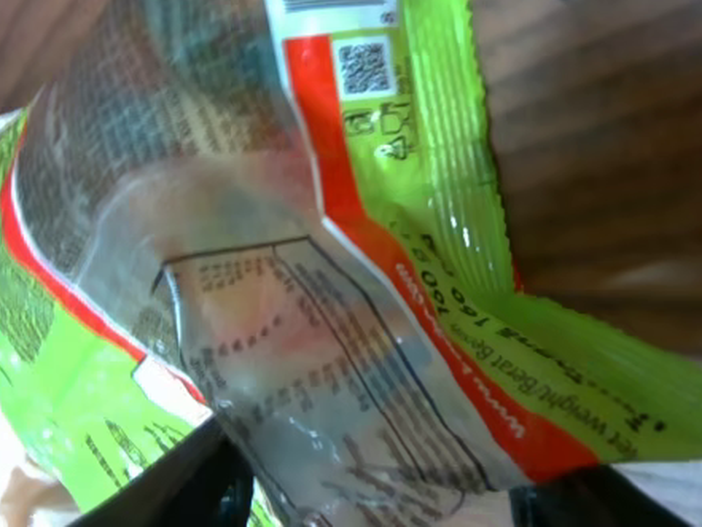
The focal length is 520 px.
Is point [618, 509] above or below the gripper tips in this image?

below

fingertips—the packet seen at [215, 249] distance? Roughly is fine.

approx 5cm

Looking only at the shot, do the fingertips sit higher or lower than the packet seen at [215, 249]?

lower

